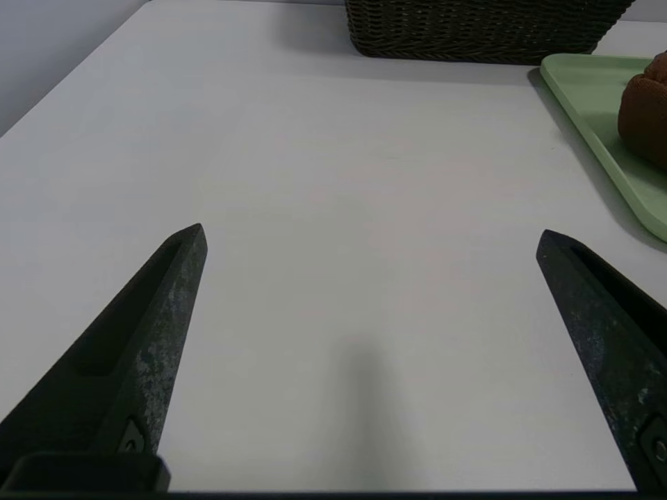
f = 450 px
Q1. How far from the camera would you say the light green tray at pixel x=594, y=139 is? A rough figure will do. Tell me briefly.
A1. Close to 314 millimetres.

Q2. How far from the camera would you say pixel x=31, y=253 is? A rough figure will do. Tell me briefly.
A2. Close to 235 millimetres.

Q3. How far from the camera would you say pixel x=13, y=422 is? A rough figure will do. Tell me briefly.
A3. Close to 66 millimetres.

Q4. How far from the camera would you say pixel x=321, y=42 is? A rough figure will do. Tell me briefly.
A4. Close to 455 millimetres.

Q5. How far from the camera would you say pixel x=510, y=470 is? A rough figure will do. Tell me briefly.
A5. Close to 162 millimetres.

